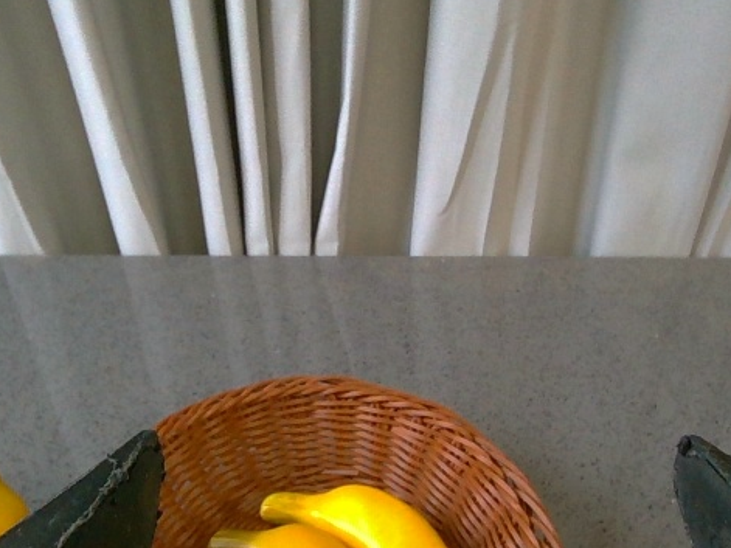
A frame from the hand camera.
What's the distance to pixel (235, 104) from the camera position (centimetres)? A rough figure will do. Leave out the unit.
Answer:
58
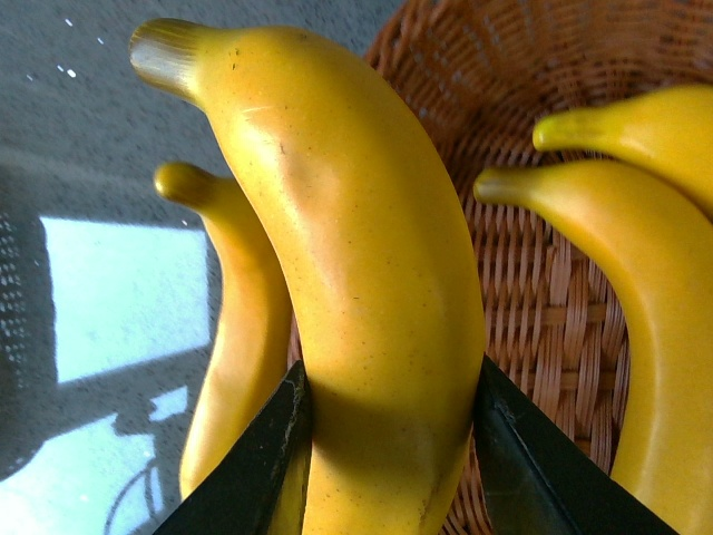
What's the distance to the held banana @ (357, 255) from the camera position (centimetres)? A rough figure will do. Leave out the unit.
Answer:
8
